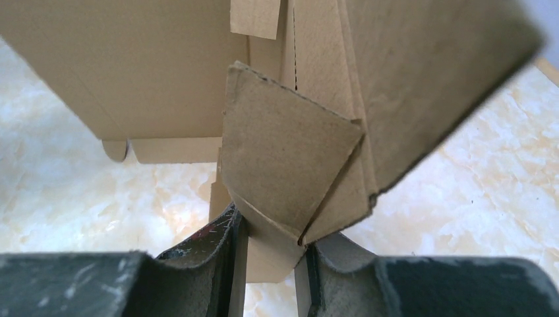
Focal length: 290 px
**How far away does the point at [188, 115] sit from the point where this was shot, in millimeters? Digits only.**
265

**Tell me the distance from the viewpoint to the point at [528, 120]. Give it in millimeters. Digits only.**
345

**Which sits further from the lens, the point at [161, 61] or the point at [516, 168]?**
point at [516, 168]

